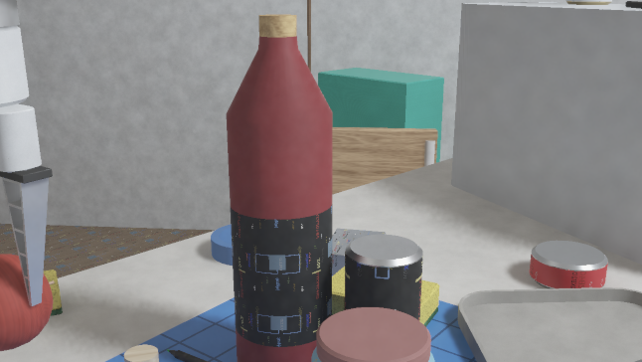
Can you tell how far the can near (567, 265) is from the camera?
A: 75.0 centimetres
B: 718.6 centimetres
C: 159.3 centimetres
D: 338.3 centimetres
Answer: A
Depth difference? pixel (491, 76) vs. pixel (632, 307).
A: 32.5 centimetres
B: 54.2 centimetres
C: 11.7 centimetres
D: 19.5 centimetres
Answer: A
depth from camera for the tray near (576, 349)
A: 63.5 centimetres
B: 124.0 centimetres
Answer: A
